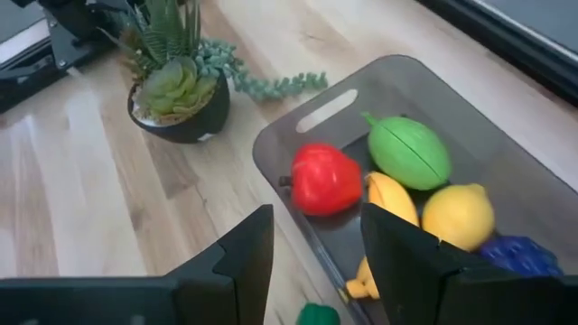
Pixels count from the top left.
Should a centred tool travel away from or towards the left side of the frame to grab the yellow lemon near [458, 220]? away from
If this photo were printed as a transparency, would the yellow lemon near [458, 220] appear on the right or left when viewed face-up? right
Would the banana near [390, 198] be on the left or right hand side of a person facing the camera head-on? left
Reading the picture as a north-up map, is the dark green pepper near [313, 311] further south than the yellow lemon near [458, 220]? yes
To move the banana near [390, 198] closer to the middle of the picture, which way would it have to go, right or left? left
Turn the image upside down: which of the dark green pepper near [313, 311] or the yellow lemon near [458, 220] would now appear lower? the yellow lemon
